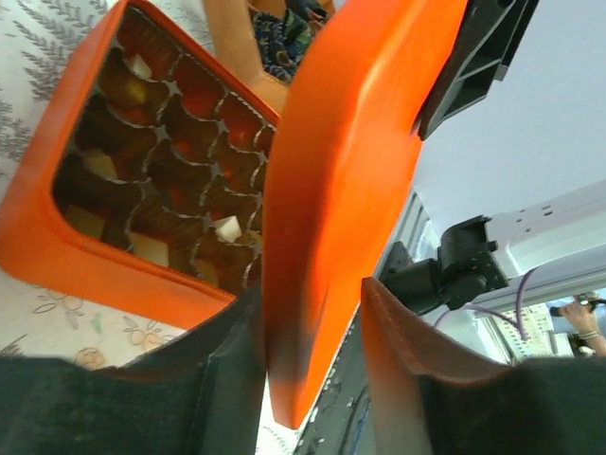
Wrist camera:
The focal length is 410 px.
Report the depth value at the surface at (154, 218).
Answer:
24.7 centimetres.
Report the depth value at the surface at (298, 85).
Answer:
6.7 centimetres.
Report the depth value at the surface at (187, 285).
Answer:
22.0 centimetres.
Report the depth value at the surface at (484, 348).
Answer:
82.2 centimetres.
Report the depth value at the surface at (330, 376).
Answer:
38.0 centimetres.
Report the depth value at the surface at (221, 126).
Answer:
30.3 centimetres.
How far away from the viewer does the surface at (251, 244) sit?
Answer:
28.8 centimetres.
